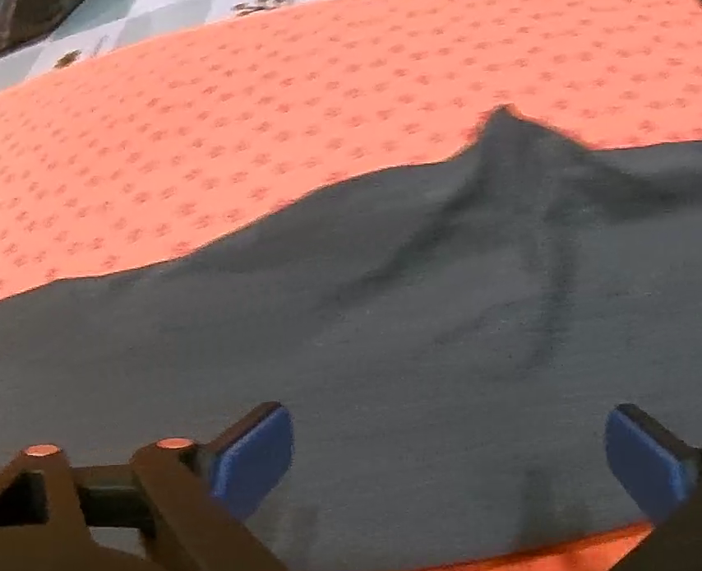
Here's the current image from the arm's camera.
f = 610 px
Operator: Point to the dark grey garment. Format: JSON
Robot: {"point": [450, 308]}
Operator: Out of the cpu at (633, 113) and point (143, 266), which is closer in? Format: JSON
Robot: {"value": null}
